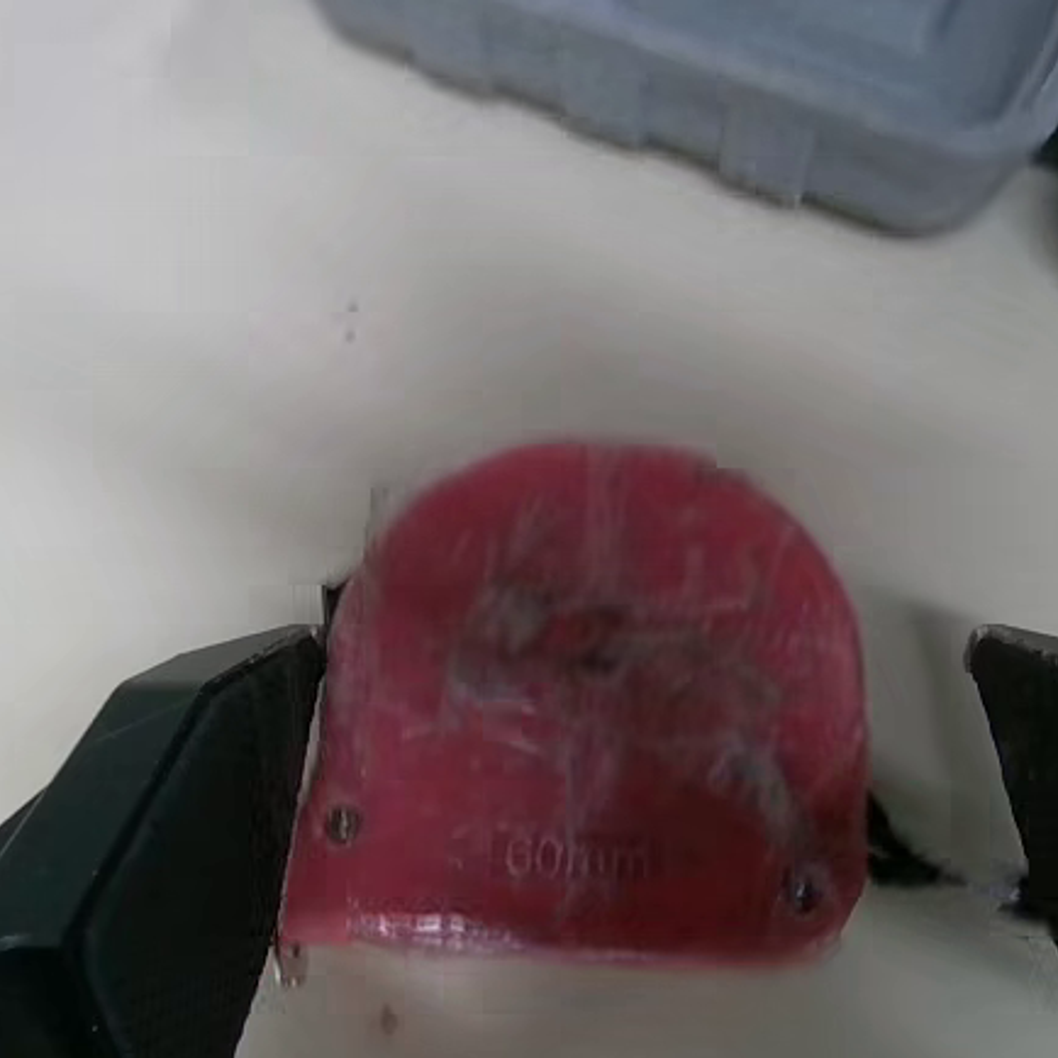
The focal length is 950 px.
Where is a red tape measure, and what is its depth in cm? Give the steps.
Pixel: (596, 710)
Endpoints: (328, 691), (864, 712)
Size in pixels = √((864 - 328)² + (712 - 691)²) = 536 px
Real size ≈ 5.4 cm
Distance = focal length · real size / size in pixels = 950 · 5.4 / 536 = 9.6 cm
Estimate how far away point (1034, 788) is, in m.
0.088
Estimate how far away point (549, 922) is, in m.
0.086
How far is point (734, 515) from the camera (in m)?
0.102
